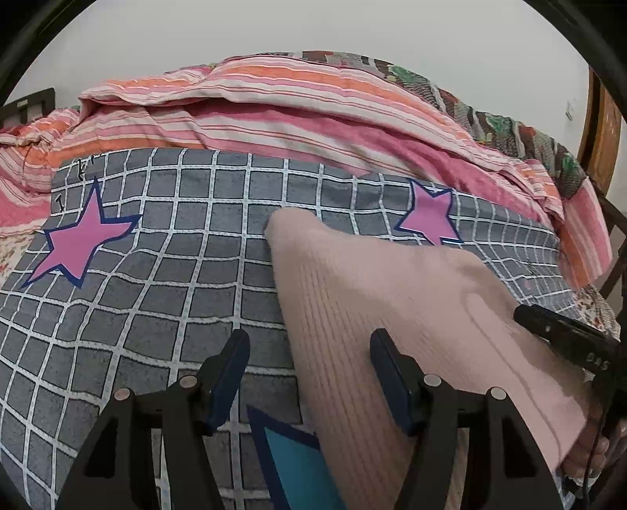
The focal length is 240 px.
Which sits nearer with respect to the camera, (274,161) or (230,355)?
(230,355)

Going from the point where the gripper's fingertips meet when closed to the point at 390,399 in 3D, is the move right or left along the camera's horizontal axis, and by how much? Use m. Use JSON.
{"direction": "right", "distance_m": 0.032}

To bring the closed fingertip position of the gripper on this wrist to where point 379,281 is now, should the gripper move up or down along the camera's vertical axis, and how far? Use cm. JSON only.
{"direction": "up", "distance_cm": 2.9}

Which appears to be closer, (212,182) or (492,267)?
(212,182)

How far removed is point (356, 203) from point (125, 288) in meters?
0.267

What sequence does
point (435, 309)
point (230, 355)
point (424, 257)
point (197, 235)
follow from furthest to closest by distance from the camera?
point (197, 235)
point (424, 257)
point (435, 309)
point (230, 355)

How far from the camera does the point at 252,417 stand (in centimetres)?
11.5

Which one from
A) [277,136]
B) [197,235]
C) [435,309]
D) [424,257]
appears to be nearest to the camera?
[435,309]

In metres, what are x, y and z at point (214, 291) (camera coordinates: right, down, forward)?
(-0.079, 0.015, 0.188)

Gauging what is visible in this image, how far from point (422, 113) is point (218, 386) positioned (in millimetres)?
407

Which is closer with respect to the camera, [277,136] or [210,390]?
[210,390]

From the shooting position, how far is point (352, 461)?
3.05 inches

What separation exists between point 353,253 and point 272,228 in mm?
84

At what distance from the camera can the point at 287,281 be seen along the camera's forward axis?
175 millimetres

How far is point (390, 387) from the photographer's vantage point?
0.279 ft

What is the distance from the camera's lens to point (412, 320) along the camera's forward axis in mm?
139

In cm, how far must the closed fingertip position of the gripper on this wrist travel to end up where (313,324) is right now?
0.9

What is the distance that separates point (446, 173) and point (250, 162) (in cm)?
28.1

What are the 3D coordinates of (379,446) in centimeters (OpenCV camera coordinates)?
(2.9, 7.1, 7.7)

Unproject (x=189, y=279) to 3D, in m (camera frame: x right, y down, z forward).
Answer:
(-0.106, 0.006, 0.194)

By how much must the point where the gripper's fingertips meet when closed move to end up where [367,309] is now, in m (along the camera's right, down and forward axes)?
(0.035, -0.013, 0.012)

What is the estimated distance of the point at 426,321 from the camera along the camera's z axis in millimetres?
139

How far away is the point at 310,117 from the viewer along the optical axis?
264mm

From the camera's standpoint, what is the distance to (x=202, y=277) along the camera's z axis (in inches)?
7.80

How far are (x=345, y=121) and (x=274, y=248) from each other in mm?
202

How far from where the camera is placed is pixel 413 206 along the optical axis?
29.9cm

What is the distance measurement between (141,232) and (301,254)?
7.37 inches
